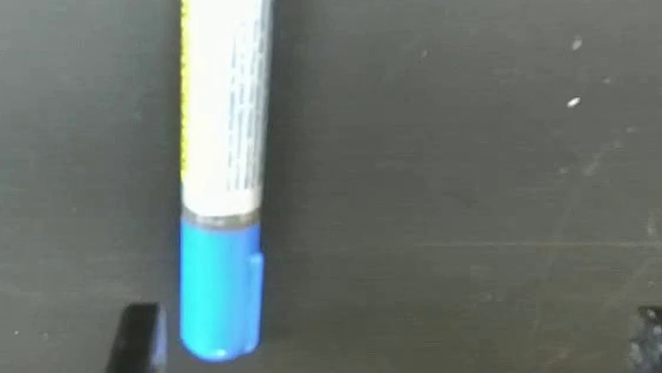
Operator: What's the depth to the marker near (x=226, y=48)?
Robot: roughly 0.176m
Operator: So how far away from us is the point at (x=219, y=138) in this picture?
Robot: roughly 0.183m
Operator: what depth is the point at (x=660, y=65) at
Robot: roughly 0.206m
Operator: Could you estimate how far the point at (x=27, y=123) is from the camera?
Robot: roughly 0.189m
